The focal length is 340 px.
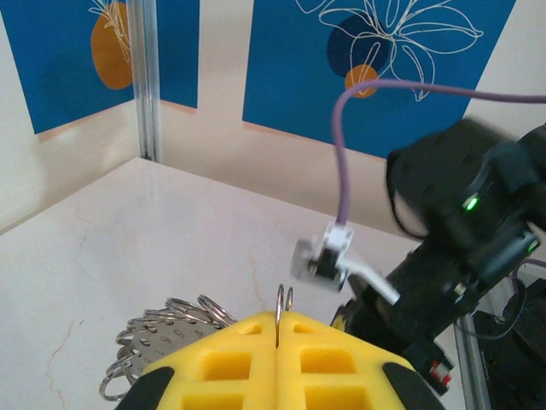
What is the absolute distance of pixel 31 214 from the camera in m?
0.587

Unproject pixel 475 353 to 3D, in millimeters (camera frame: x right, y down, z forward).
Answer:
(277, 204, 455)

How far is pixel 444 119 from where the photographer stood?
23.78 inches

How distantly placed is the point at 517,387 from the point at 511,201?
1.111 feet

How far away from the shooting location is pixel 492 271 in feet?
0.745

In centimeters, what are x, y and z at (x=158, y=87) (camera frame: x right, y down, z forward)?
(-26.3, -26.7, 76.2)

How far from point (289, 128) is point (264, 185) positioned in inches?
6.19

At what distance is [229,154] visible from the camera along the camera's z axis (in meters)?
0.791

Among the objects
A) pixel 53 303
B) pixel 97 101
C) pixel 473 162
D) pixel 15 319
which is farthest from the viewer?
pixel 97 101

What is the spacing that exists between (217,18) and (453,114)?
1.576 feet

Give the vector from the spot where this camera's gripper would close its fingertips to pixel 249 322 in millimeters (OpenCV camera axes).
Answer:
(-8, -6, -10)

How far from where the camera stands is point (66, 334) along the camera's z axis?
407mm

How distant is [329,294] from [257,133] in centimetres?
38.9

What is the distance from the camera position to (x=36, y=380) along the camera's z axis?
1.178 ft

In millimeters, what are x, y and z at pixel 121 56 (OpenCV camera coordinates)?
(-313, -303, 684)

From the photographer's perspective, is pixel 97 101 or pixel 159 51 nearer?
pixel 97 101

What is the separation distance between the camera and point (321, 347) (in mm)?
71

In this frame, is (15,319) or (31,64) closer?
(15,319)

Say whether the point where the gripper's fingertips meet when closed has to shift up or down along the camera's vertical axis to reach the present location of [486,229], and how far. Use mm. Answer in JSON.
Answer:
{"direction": "up", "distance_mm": 20}

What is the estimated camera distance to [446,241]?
221mm

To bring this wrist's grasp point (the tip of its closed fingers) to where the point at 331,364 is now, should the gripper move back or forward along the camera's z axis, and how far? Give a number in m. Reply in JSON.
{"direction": "back", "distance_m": 0.021}

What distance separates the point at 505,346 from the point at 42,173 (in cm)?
75.6

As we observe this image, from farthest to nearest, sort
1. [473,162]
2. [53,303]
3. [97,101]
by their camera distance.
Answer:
[97,101] > [53,303] > [473,162]

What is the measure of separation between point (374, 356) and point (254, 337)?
0.026 m

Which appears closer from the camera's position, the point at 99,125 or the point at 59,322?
the point at 59,322

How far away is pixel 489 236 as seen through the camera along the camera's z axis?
211mm

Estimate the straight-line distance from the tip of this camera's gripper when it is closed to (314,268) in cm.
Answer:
15.4
